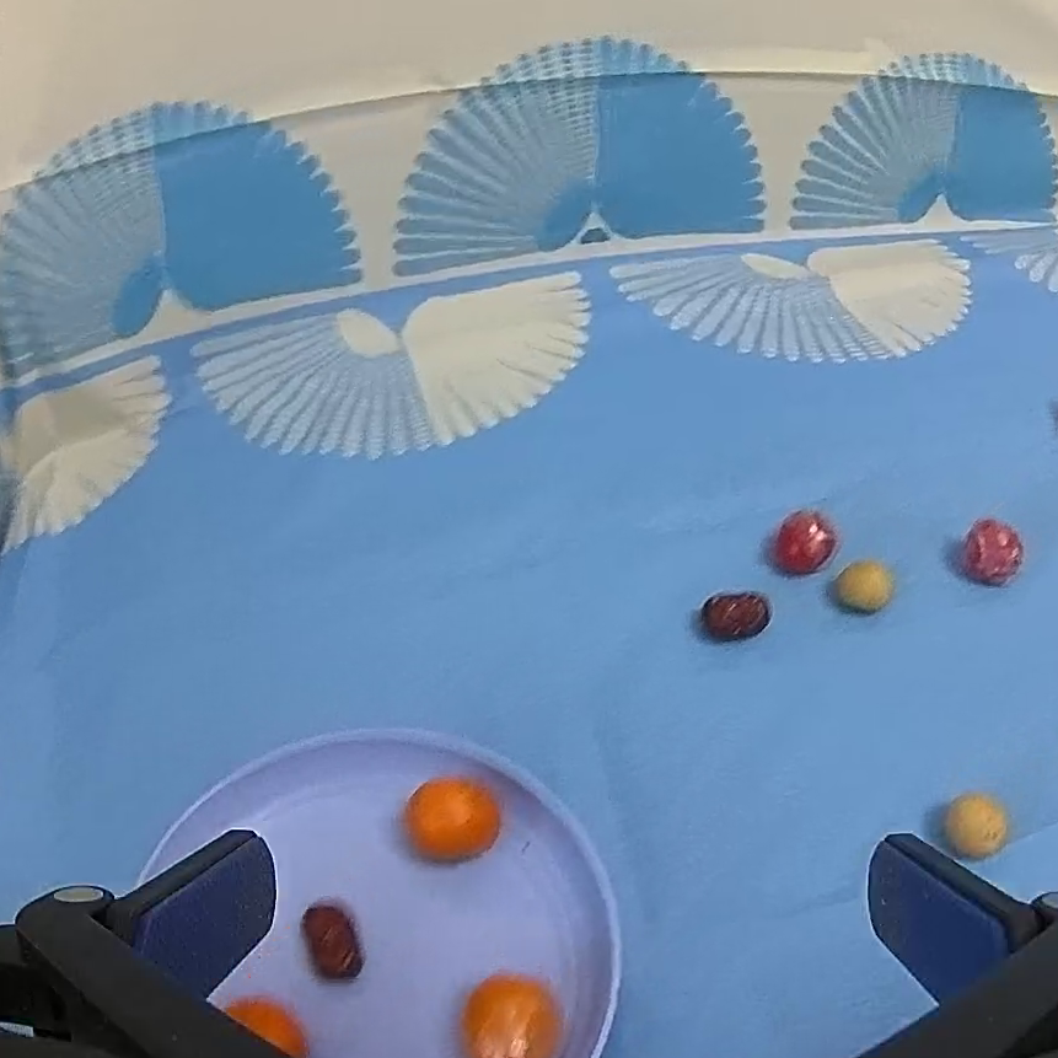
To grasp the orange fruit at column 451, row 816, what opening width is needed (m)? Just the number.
0.037
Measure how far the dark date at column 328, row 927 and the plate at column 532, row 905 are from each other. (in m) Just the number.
0.080
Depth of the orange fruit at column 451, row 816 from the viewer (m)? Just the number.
0.344
